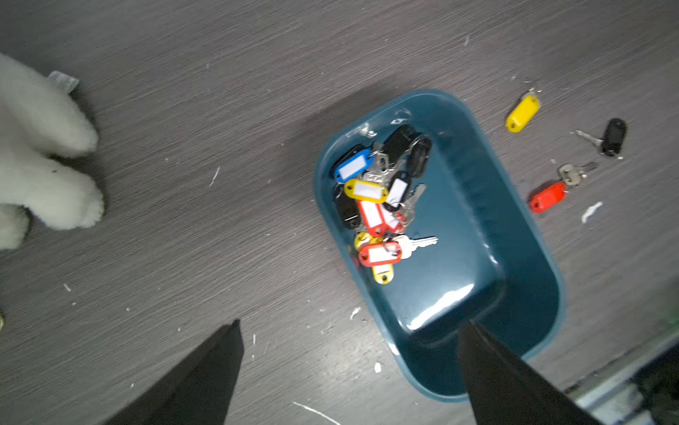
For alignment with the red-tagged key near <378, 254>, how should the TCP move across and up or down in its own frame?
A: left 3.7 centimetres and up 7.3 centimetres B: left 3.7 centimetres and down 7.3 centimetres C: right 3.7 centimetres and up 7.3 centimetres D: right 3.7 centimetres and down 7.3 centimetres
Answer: D
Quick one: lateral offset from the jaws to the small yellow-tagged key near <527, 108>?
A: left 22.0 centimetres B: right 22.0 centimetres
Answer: B
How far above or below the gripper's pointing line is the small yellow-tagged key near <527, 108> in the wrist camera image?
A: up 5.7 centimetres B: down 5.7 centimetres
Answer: A
